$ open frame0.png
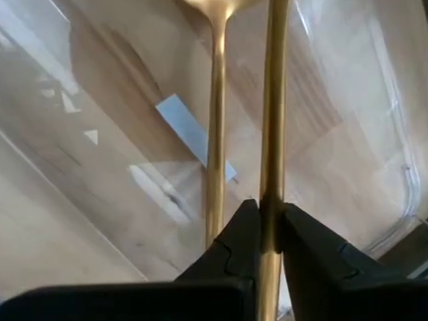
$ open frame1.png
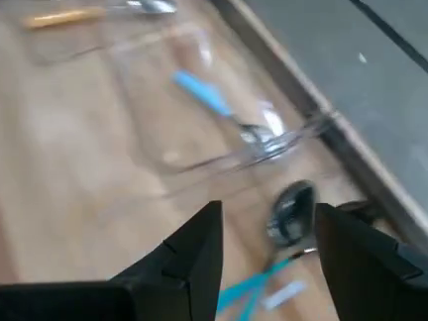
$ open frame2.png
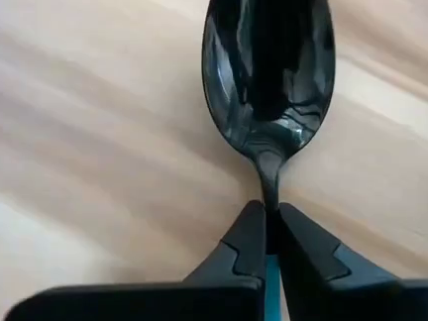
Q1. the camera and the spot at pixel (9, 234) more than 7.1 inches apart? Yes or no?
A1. No

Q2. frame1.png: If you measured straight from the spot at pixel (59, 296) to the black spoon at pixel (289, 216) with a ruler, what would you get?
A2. Around 11.4 inches

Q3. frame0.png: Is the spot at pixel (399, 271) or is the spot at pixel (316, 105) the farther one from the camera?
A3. The spot at pixel (399, 271)

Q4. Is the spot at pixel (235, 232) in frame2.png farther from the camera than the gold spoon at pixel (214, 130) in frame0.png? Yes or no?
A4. No

